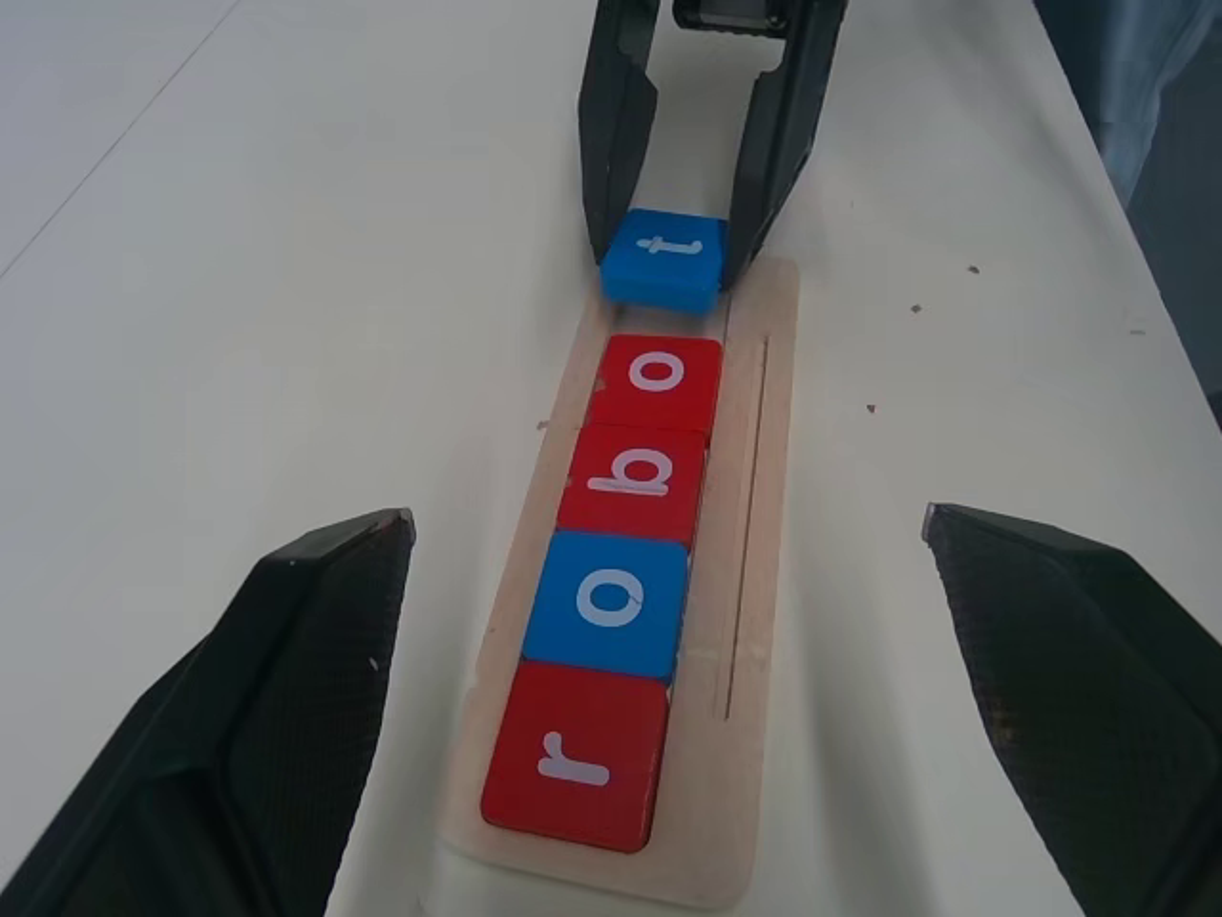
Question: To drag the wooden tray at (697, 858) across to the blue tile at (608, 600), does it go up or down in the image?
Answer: up

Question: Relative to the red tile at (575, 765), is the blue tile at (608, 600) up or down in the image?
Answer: up

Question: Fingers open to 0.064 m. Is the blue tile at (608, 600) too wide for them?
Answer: no

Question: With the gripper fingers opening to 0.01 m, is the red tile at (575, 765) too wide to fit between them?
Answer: yes

